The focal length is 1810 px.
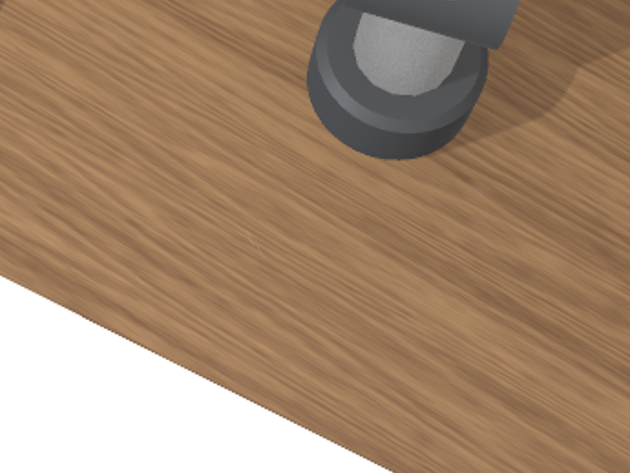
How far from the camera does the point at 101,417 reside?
2.349 feet

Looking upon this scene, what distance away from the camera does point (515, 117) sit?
2.603 ft

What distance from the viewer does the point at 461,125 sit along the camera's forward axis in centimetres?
77.1

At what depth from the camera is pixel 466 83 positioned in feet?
2.48

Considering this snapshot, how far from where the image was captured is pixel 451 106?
0.75 m

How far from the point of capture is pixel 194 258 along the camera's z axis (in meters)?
0.75
